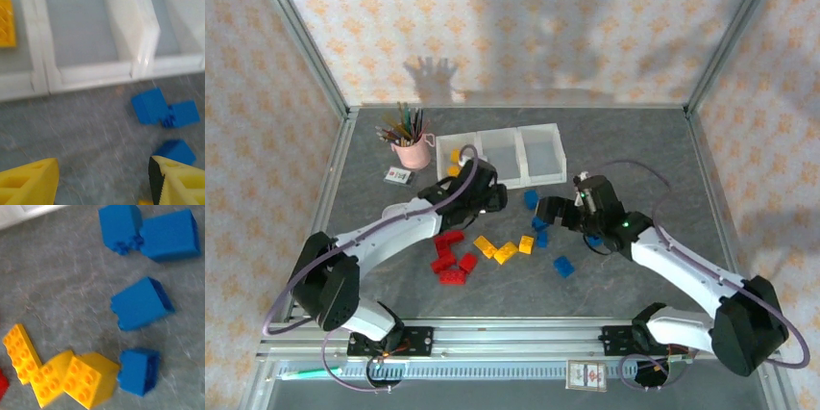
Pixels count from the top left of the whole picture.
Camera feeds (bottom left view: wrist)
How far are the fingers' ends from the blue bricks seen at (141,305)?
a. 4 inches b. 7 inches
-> a
